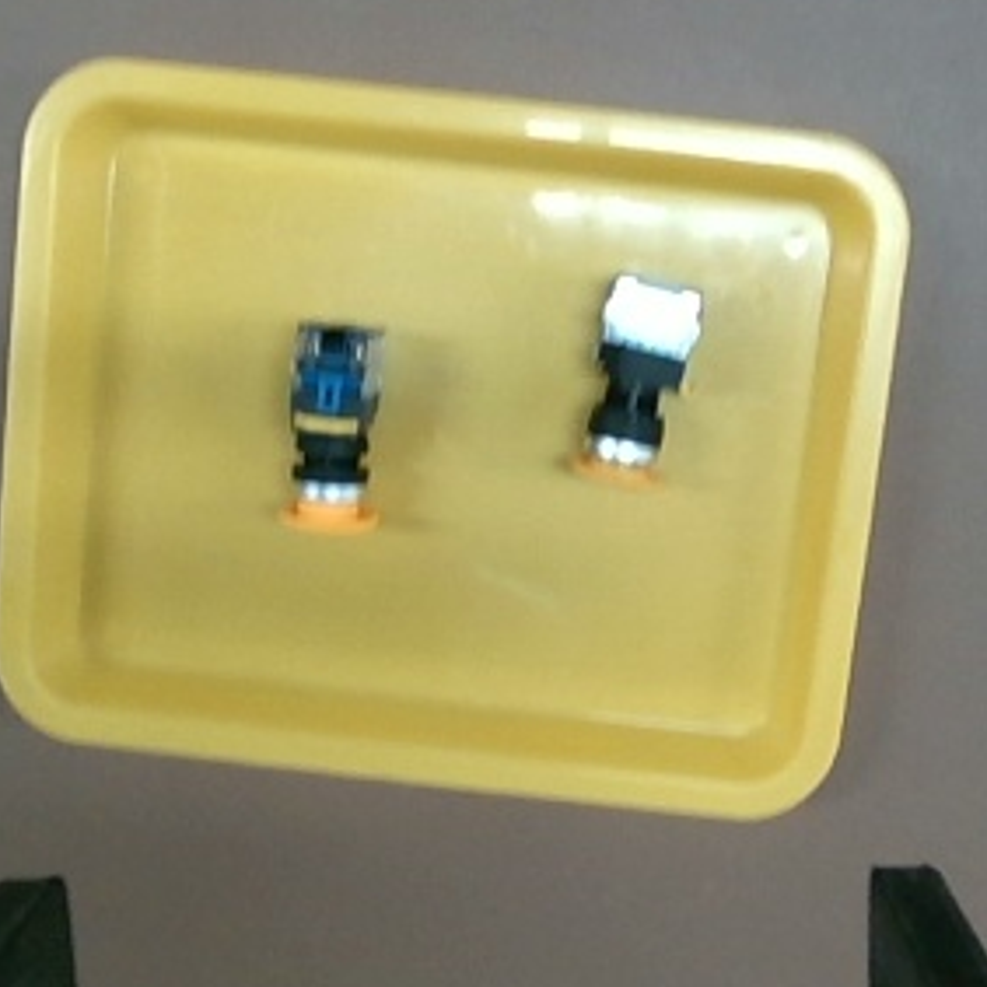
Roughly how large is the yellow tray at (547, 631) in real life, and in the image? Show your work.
Real span ~ 32.9 cm
Edge pixels: (13, 393), (873, 485)
Span in pixels = sqrt((873 - 13)**2 + (485 - 393)**2) = 865 px
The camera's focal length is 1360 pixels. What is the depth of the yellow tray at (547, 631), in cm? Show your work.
Depth = focal length * real span / span in pixels = 1360 * 32.9 / 865 = 51.7 cm
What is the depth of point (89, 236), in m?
0.527
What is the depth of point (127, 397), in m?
0.543
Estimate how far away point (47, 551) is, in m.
0.533
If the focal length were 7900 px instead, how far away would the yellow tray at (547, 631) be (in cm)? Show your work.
Depth = focal length * real span / span in pixels = 7900 * 32.9 / 865 = 300.5 cm
